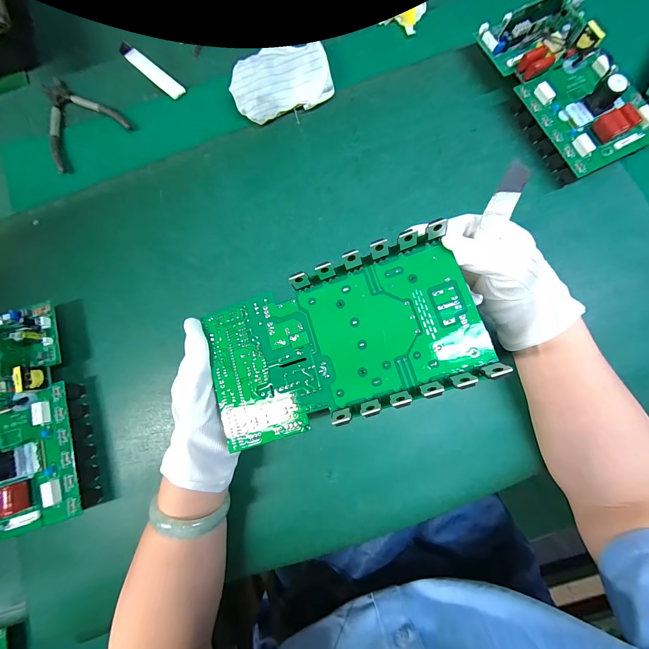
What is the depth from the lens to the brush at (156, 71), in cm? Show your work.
Opposite edges: (120, 46), (182, 96)
Real size parallel to the image plane ≈ 11.4 cm
Size in pixels = sqrt((182 - 120)^2 + (96 - 46)^2) = 80 px
Focal length ≈ 280 px
Depth = focal length * real size / size in pixels = 280 * 11.4 / 80 = 39.9 cm
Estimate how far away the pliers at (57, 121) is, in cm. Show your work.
Opposite edges: (56, 168), (129, 120)
Real size parallel to the image plane ≈ 12.3 cm
Size in pixels = sqrt((129 - 56)^2 + (168 - 120)^2) = 87 px
Depth = focal length * real size / size in pixels = 280 * 12.3 / 87 = 39.6 cm
